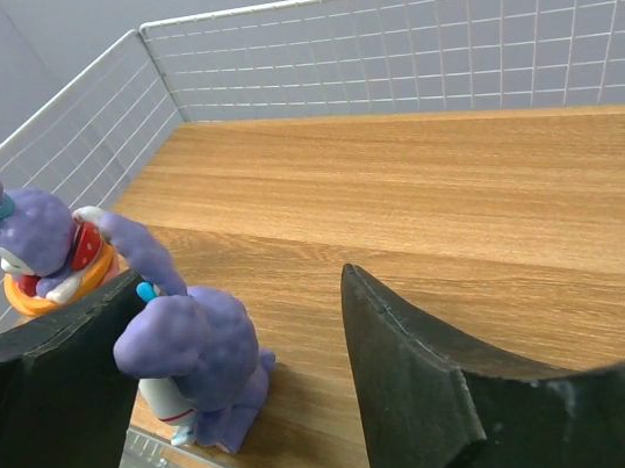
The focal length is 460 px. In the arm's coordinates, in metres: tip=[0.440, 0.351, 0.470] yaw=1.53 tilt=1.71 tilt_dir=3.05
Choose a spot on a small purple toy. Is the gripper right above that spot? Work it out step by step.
Small purple toy: at (56, 259)
Spot straight below the gripper: (282, 337)
Offset right in the picture ≈ -0.064 m
Offset up in the picture ≈ 0.010 m
Picture right, in the arm's axes = (cos(yaw), sin(yaw)) = (cos(1.53), sin(1.53)) = (0.041, 0.999)
Picture up, in the arm's axes = (-sin(yaw), cos(yaw)) = (-0.999, 0.041)
Move = offset right × picture right + offset up × picture up = -0.064 × (0.041, 0.999) + 0.010 × (-0.999, 0.041) = (-0.013, -0.064) m
New position = tip + move = (0.440, 0.351) + (-0.013, -0.064) = (0.427, 0.287) m
Distance to move = √((-0.013)² + (-0.064)²) = 0.065 m
Lined up (within 0.02 m)? 0.065 ≥ 0.02, so no
